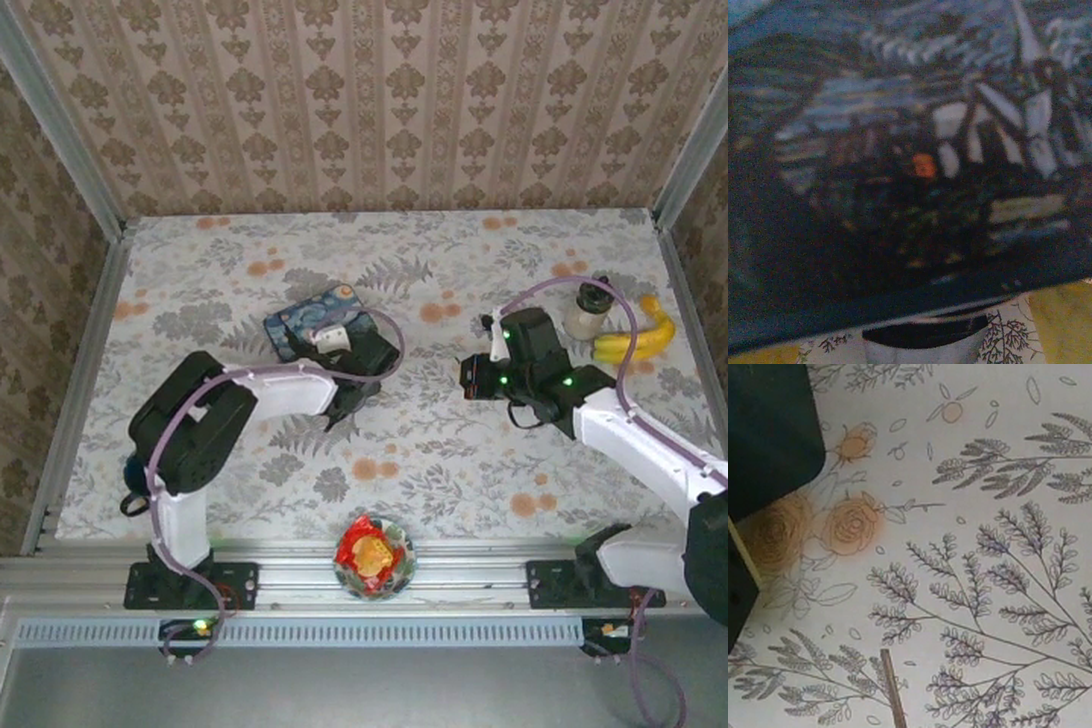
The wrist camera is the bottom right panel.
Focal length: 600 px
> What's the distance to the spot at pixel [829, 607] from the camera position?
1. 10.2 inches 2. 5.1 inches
1. 10.2 inches
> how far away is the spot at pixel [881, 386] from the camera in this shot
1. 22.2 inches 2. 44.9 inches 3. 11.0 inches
3. 11.0 inches
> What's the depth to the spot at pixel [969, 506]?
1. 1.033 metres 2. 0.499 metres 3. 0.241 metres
3. 0.241 metres
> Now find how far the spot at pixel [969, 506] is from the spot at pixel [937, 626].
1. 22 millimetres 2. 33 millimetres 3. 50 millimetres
3. 50 millimetres
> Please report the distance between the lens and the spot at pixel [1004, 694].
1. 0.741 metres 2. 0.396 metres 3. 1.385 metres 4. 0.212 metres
4. 0.212 metres
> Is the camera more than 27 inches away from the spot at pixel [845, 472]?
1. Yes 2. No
2. No
